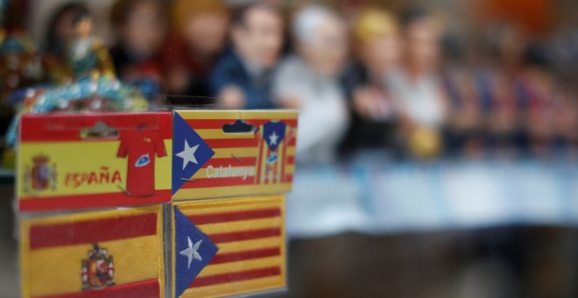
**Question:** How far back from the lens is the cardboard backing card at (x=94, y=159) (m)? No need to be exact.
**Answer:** 0.52 metres or so.

